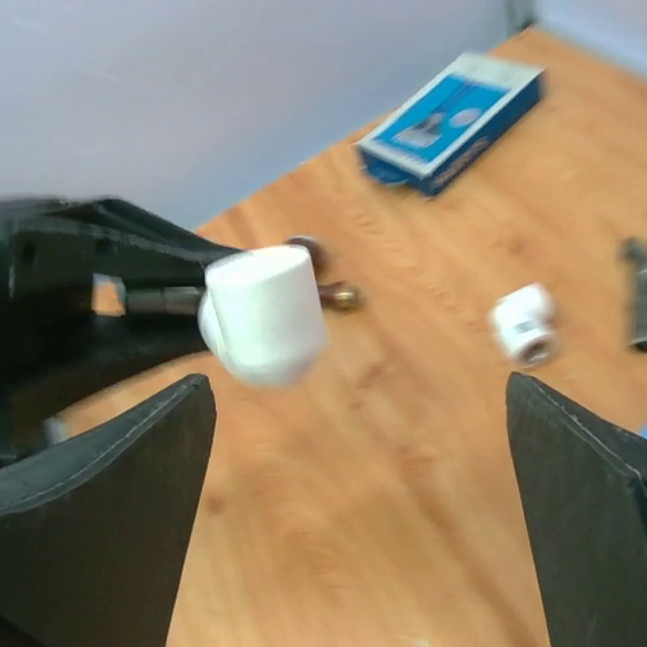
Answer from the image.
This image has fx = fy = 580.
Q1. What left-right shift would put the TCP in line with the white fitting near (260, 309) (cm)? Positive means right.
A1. -2.4

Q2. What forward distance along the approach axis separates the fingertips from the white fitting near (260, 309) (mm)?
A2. 32

